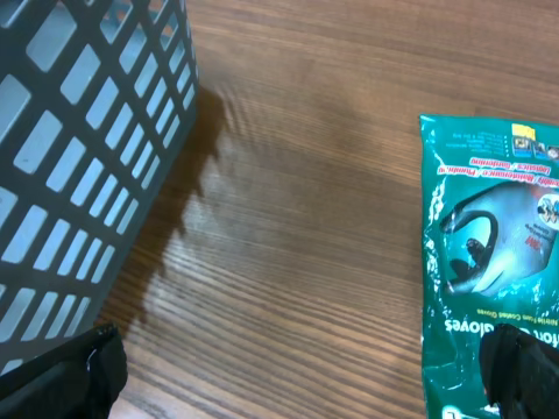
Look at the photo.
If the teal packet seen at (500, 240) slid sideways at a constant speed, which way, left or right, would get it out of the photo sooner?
right
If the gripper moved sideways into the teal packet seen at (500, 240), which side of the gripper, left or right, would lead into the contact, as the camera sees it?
right
